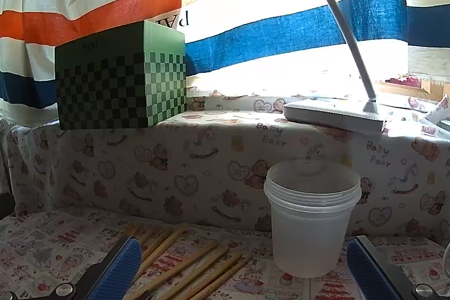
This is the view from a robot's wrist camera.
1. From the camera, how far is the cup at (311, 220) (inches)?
8.1
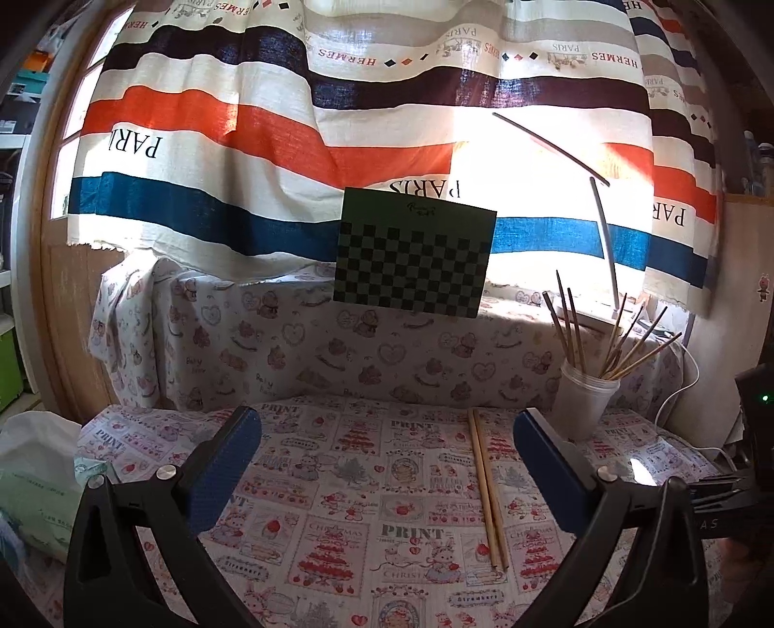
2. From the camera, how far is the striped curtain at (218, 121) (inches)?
11.4
